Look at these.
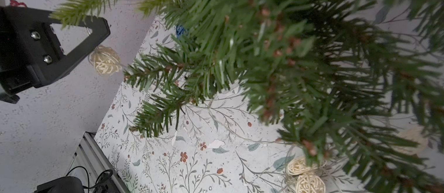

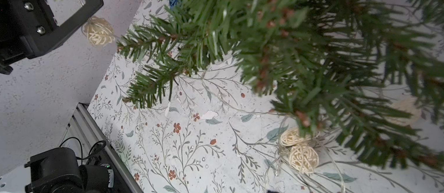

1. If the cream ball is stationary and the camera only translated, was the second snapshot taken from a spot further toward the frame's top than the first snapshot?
no
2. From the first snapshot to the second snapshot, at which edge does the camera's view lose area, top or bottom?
top
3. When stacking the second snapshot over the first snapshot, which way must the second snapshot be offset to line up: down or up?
down
